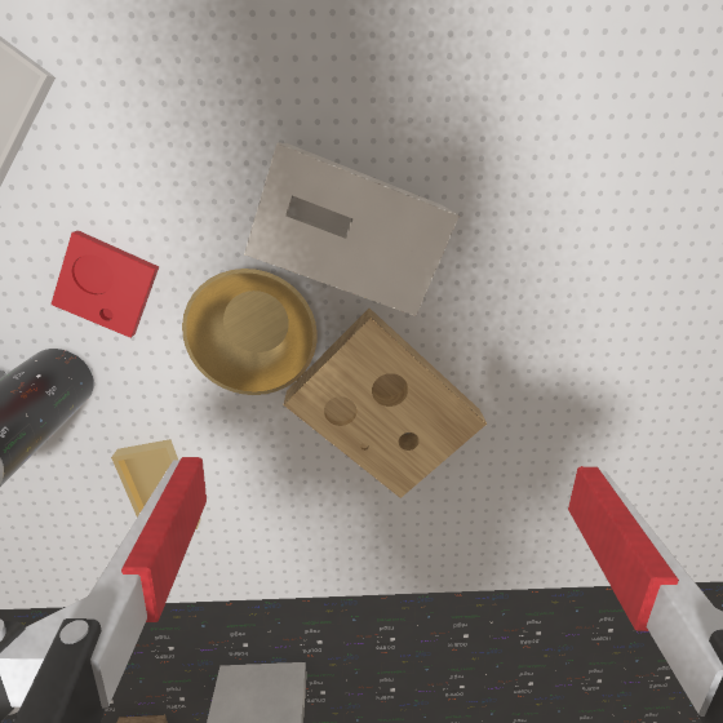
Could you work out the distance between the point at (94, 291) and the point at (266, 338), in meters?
0.13
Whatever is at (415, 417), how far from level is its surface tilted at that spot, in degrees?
0
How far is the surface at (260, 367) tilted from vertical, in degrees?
41
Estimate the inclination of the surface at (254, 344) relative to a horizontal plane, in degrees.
0
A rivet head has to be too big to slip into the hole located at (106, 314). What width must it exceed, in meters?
0.01
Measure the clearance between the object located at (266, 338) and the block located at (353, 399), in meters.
0.01
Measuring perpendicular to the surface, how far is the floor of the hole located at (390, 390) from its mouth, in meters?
0.02
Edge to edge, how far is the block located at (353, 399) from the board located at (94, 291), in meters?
0.13
